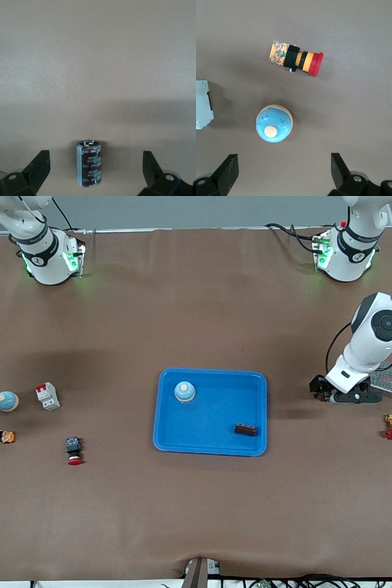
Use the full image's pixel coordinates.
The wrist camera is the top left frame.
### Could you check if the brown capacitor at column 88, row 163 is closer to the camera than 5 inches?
No

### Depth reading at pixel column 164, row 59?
Around 7.8 inches

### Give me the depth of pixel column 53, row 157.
Around 8.2 inches

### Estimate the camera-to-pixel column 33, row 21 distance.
Around 8.0 inches

